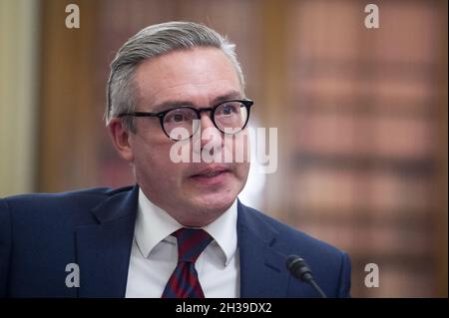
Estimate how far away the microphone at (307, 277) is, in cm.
255.3
